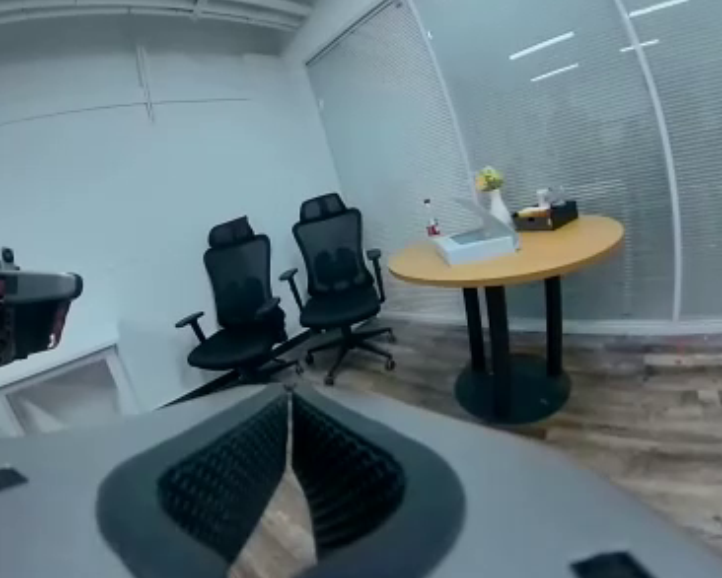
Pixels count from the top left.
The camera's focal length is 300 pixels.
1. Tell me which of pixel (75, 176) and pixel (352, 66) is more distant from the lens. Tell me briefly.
Looks like pixel (352, 66).
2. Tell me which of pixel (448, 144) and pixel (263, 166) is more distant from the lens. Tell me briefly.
Looks like pixel (263, 166).
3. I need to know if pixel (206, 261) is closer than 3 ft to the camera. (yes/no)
No
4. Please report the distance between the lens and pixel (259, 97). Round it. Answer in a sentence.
The camera is 7 ft from pixel (259, 97).
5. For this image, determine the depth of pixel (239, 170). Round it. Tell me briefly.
Approximately 7 ft.
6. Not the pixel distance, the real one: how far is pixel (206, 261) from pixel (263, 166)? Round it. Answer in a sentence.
I get 3 ft.
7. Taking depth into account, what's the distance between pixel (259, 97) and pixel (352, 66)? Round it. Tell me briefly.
Best guess: 3 ft.
